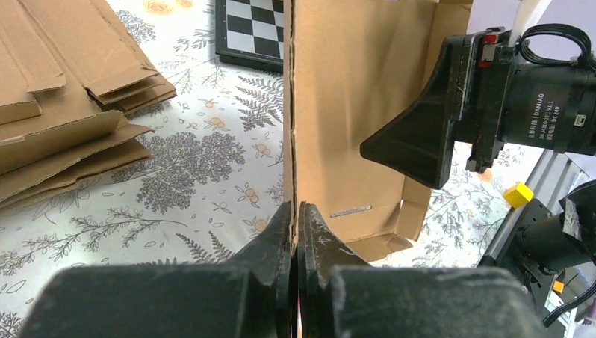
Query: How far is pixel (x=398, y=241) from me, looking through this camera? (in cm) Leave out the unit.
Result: 34.3
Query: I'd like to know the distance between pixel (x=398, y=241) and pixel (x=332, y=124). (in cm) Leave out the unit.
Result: 15.4
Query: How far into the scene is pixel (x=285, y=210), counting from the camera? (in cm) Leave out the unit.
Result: 12.7
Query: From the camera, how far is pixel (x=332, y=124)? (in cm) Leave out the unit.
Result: 28.1
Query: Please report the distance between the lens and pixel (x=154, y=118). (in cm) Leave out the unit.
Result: 34.0
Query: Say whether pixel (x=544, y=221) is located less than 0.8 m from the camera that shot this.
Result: yes
